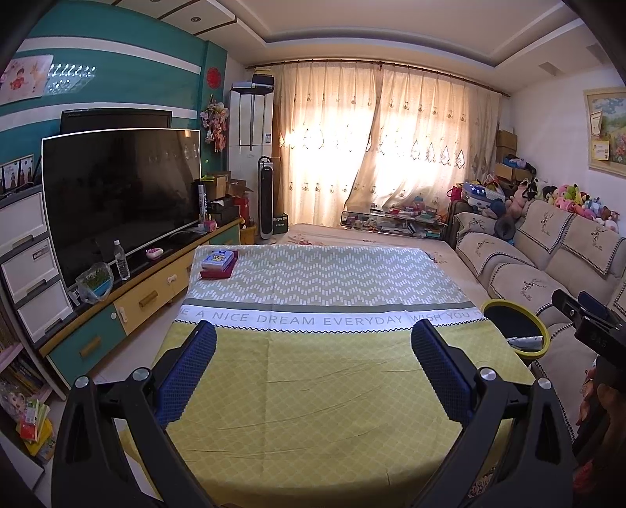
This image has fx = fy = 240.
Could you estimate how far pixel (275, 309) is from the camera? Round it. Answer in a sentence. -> The z-distance from the camera to pixel (275, 309) is 0.4 metres.
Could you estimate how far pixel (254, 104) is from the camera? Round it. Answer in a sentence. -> The z-distance from the camera to pixel (254, 104) is 2.3 metres.
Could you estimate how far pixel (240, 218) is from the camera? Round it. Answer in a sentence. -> The z-distance from the camera to pixel (240, 218) is 2.4 metres.
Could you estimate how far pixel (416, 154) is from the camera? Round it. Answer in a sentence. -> The z-distance from the camera to pixel (416, 154) is 2.6 metres.
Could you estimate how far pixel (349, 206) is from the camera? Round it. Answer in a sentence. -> The z-distance from the camera to pixel (349, 206) is 3.1 metres.
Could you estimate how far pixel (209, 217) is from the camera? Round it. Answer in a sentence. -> The z-distance from the camera to pixel (209, 217) is 2.0 metres.
